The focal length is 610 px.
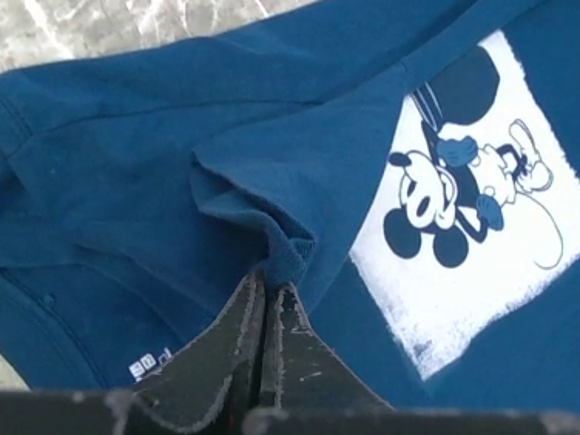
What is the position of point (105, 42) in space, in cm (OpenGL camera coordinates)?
(-9.1, 8.6, -29.8)

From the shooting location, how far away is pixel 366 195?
291mm

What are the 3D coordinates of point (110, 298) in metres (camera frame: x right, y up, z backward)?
(-0.080, -0.036, -0.268)

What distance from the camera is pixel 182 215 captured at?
0.893 ft

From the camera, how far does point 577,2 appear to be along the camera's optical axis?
1.449ft

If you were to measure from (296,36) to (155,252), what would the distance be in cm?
14.8

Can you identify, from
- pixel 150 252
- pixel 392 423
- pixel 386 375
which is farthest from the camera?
pixel 386 375

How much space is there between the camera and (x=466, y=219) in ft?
1.19

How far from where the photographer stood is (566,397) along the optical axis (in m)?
0.36

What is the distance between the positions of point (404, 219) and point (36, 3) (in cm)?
22.1

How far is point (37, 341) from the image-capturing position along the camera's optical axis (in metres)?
0.25

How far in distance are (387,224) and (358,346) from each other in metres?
0.07

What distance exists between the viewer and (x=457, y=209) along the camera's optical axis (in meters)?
0.36

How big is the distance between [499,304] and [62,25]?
284mm

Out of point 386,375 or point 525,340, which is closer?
point 386,375

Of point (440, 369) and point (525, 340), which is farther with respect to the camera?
point (525, 340)

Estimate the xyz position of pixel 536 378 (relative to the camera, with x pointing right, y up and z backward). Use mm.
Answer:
(148, -97, -359)

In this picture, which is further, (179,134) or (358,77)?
(358,77)

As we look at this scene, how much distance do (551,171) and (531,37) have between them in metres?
0.10

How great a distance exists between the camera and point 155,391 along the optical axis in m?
0.08

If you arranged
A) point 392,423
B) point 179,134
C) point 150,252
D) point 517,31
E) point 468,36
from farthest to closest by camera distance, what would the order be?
point 517,31, point 468,36, point 179,134, point 150,252, point 392,423

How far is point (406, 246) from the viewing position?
34.1cm

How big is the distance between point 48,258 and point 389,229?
0.18m
